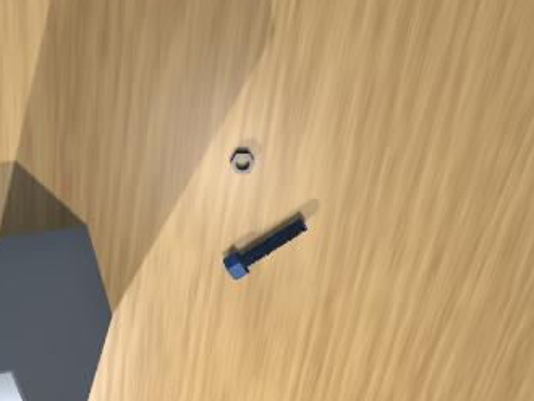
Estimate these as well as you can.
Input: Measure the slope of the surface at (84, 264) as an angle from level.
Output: approximately 90°
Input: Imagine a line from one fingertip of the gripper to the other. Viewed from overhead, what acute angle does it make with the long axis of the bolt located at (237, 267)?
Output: approximately 30°
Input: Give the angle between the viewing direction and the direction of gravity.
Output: approximately 21°
